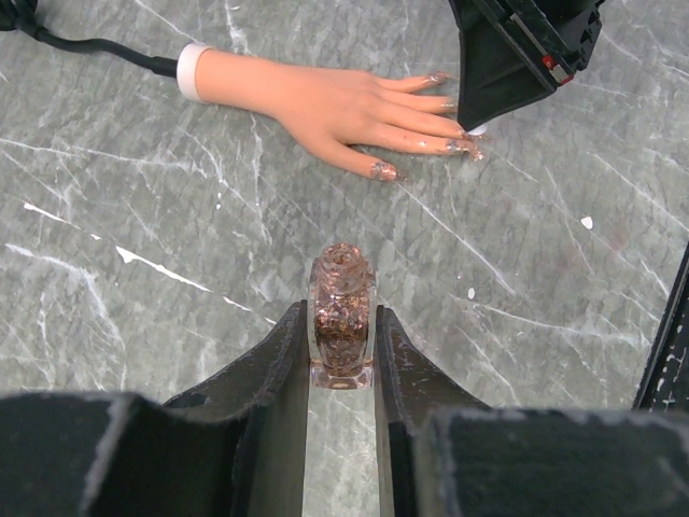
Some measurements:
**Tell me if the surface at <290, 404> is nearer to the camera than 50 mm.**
No

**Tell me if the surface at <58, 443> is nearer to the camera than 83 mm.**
Yes

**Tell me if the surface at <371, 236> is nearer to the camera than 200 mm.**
No

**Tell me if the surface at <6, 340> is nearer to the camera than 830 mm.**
Yes

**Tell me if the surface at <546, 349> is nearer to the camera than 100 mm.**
No

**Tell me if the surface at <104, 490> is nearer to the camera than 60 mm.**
Yes

